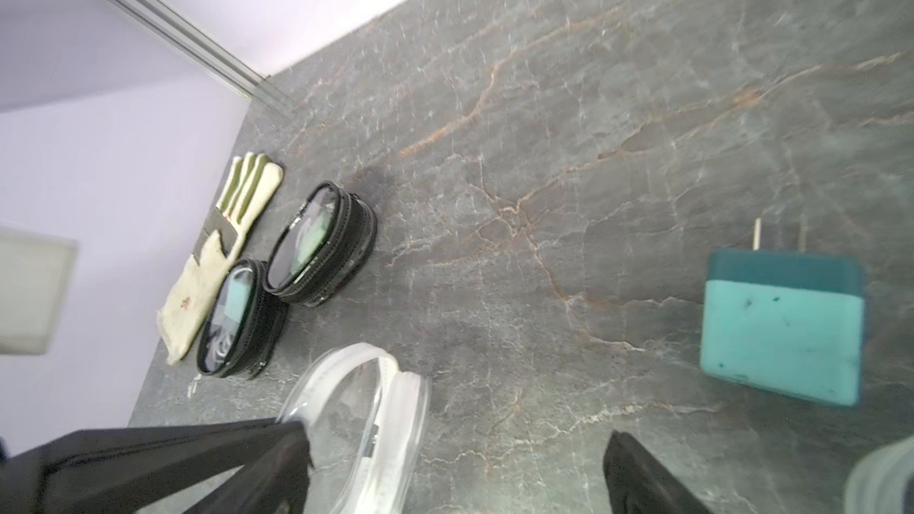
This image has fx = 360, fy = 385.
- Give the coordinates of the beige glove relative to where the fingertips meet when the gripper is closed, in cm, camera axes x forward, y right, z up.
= 34.5, -24.6, 14.1
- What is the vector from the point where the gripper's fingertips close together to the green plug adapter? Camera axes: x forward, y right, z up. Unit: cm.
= 2.6, 11.2, 3.6
